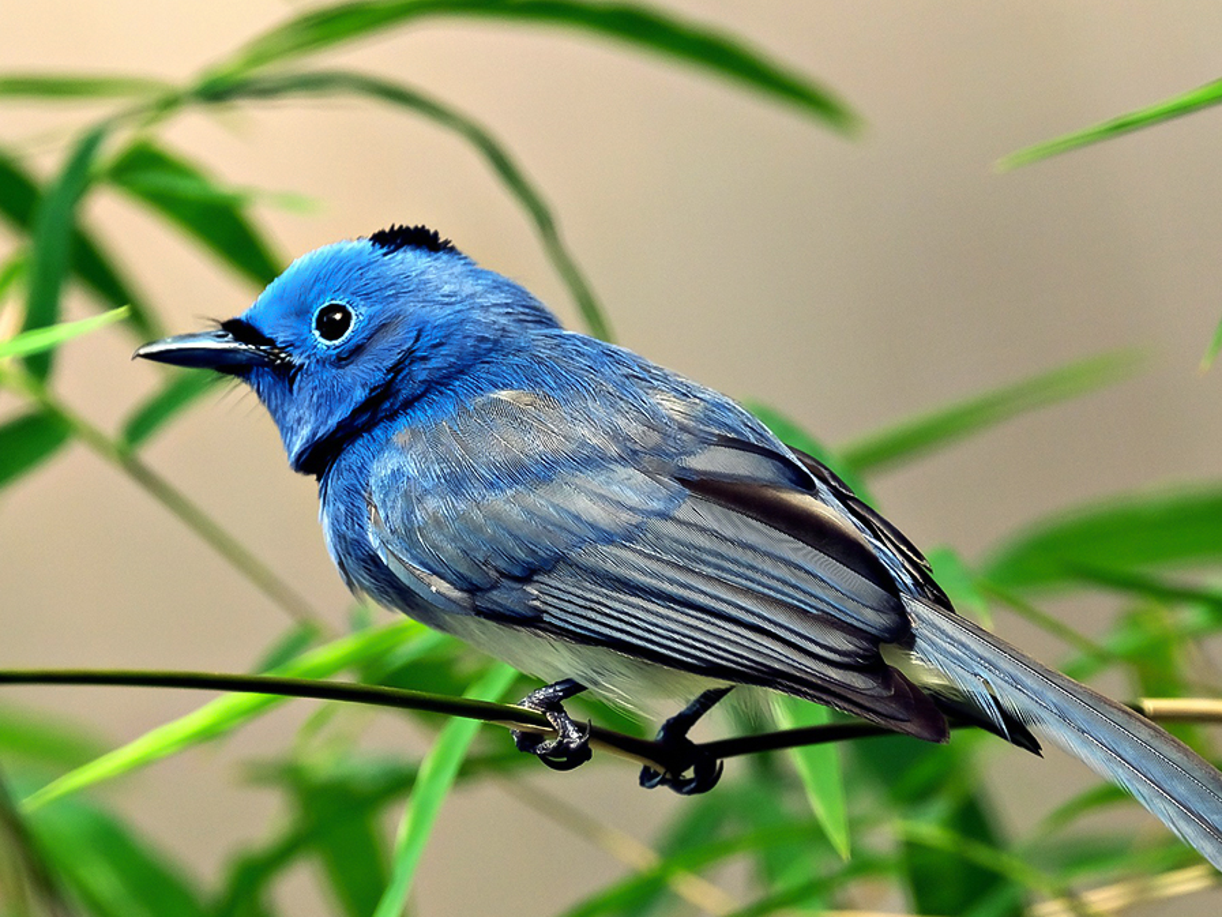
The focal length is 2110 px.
Prompt: The blue bird at (653, 537) or the green bamboo leaf at (458, 128), farther from camera?
Options: the green bamboo leaf | the blue bird
Response: the green bamboo leaf

